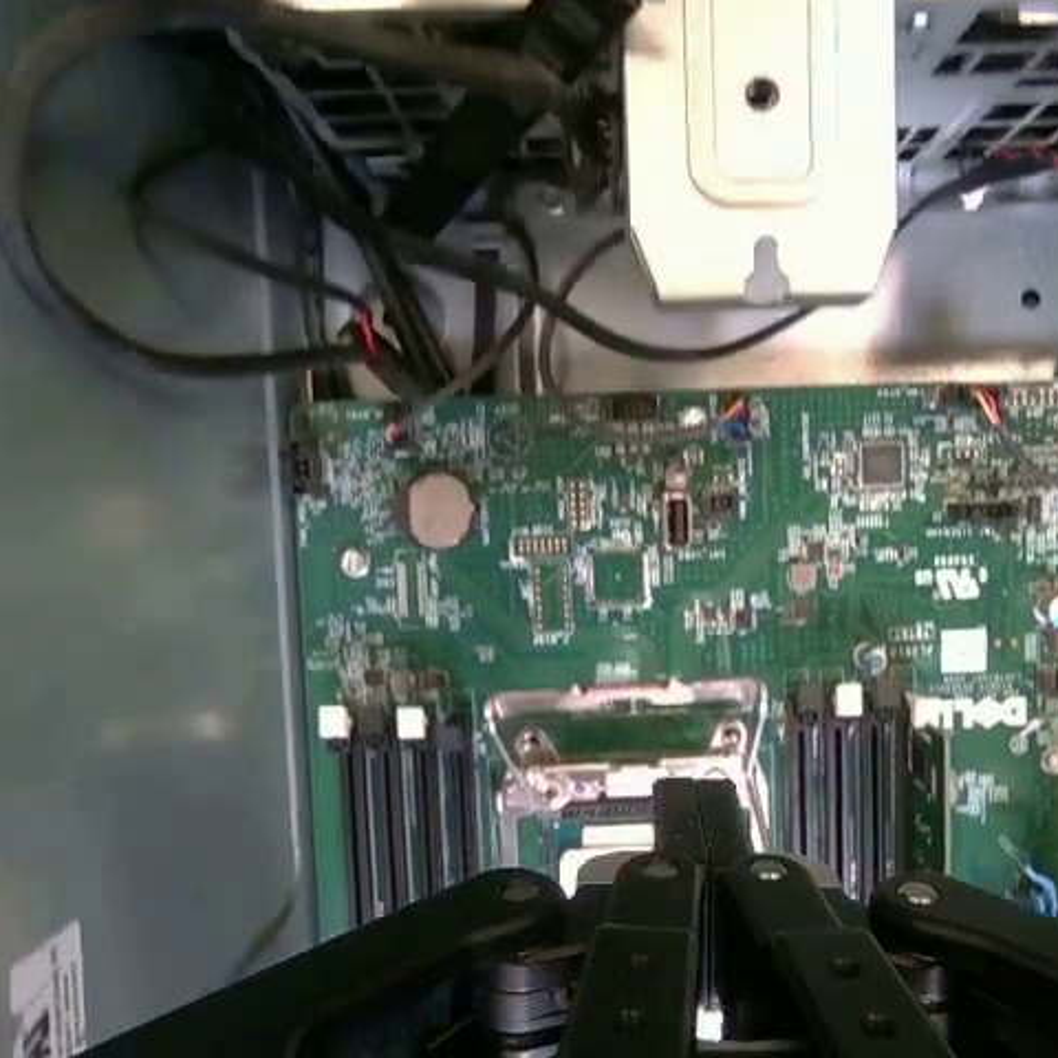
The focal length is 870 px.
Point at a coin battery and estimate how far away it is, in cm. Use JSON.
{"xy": [439, 510], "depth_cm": 23.6}
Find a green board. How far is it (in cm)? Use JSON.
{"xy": [807, 554], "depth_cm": 24.2}
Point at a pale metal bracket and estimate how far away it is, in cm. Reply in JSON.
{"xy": [757, 153], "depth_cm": 15.3}
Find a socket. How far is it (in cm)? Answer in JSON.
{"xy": [627, 708], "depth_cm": 24.5}
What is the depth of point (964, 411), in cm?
23.9
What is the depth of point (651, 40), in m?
0.152
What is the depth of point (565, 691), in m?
0.244
